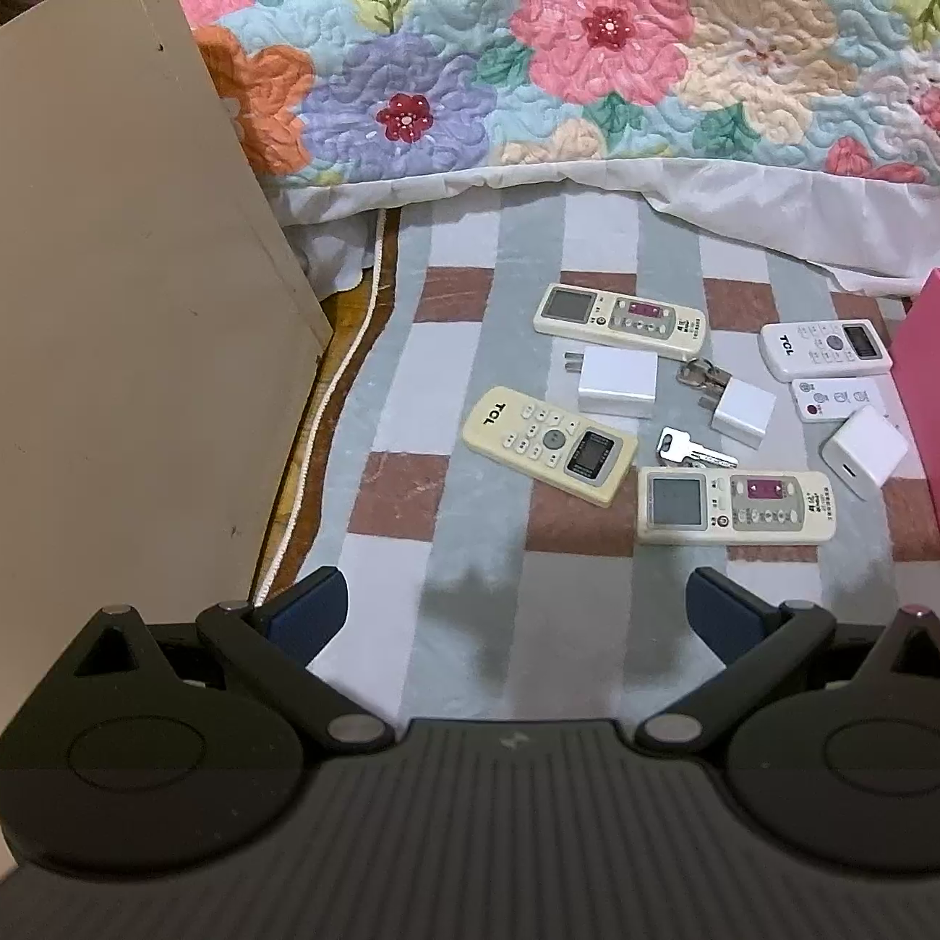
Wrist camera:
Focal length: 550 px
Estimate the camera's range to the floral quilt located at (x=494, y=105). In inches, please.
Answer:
16.2 inches.
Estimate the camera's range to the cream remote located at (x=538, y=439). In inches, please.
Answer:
15.5 inches.
